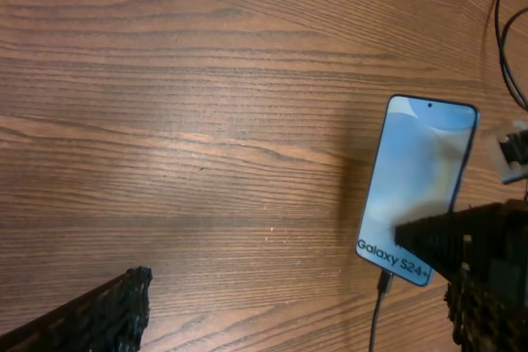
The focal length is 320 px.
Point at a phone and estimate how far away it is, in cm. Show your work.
Location: (429, 126)
Endpoints: (388, 270), (437, 99)
Span in pixels = sqrt((437 - 388)**2 + (270 - 99)**2) = 178 px
Physical span ~ 15.8 cm
Distance = focal length * physical span / span in pixels = 320 * 15.8 / 178 = 28.4 cm
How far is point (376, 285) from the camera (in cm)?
38.2
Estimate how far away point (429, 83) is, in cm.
40.3
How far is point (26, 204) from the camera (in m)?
0.23
